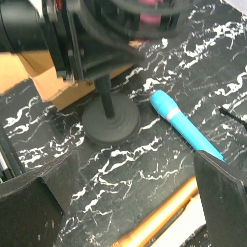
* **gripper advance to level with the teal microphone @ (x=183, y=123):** 0.222 m
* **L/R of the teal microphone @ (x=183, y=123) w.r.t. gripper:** right
